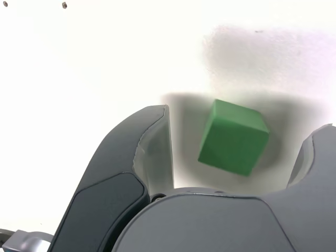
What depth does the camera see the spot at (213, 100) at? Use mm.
175

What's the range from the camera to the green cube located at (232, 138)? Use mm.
144

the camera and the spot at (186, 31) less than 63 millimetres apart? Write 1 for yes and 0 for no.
0

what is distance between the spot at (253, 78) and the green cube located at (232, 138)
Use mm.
53

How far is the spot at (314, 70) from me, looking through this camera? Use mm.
149

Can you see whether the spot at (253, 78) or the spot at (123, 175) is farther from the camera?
spot at (253, 78)

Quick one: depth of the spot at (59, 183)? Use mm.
267

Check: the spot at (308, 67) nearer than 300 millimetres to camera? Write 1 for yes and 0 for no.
1

